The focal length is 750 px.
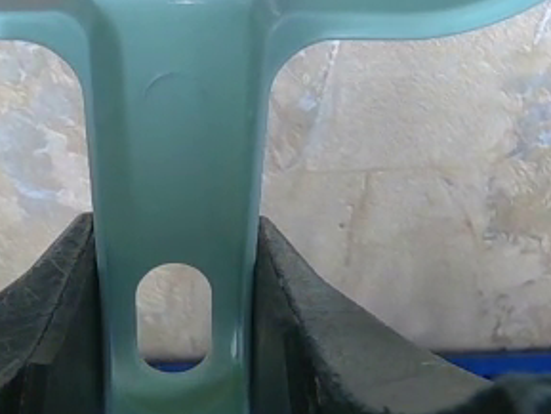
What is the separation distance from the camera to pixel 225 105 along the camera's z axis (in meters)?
0.110

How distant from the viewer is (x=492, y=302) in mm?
270

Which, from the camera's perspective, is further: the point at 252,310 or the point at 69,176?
the point at 69,176

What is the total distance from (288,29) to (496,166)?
145 mm

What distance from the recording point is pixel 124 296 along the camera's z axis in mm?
120

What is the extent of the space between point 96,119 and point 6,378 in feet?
0.149

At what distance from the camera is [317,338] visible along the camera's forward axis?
89 mm

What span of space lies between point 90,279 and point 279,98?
0.110m

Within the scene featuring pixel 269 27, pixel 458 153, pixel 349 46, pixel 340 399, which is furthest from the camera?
pixel 458 153

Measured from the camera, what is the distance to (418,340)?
0.279 meters

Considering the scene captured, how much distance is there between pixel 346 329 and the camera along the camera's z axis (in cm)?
9.3

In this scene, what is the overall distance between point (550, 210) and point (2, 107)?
6.67 inches

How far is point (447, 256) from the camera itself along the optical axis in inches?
10.00

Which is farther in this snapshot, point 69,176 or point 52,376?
point 69,176

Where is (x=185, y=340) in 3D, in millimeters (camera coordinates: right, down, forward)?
(-32, 46, 263)

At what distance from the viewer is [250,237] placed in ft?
0.398

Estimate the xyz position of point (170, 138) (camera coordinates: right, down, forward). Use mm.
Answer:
(-16, -10, 111)

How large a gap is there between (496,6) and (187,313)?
0.176 m

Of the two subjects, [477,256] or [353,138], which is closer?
[353,138]

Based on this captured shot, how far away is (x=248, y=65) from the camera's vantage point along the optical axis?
10.8cm

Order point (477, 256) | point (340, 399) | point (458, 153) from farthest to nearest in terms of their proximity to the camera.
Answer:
point (477, 256), point (458, 153), point (340, 399)

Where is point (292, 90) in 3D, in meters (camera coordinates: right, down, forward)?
(0.004, -0.032, 0.206)
